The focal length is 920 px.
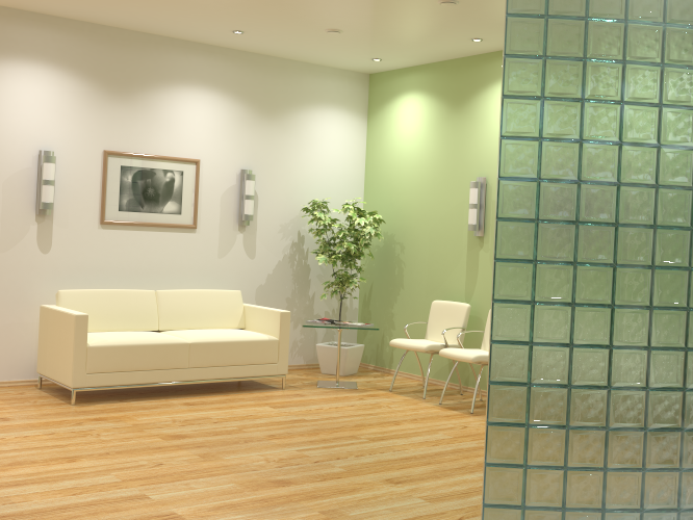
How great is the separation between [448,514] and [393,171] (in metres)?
5.62

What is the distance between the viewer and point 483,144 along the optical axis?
9.02 metres

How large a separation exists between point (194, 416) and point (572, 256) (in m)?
3.91

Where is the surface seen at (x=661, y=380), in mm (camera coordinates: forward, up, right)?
(4524, -593, 1553)

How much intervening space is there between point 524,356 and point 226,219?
5548mm

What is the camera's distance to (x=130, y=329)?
853 centimetres

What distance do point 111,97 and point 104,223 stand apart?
46.9 inches

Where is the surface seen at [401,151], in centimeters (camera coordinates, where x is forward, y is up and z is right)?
(1004, 119, 60)

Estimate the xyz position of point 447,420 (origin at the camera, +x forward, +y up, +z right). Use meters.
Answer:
(7.62, -1.32, 0.84)

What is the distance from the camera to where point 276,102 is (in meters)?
9.81

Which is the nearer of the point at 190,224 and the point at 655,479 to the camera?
the point at 655,479

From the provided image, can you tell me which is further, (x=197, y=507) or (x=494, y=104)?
(x=494, y=104)

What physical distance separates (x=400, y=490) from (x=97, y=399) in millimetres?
3418

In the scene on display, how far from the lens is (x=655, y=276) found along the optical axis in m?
4.49

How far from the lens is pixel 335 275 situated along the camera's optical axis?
10389 mm

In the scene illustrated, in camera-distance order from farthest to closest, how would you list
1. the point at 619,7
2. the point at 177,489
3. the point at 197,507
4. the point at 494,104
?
the point at 494,104
the point at 177,489
the point at 197,507
the point at 619,7

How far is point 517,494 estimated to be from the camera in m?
4.50

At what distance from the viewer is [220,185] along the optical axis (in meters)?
9.48

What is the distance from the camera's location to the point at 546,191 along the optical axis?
4.46 meters

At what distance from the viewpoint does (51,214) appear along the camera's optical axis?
27.8ft

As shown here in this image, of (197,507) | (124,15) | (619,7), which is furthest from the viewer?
(124,15)

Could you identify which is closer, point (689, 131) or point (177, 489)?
point (689, 131)

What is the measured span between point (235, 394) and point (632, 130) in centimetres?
497
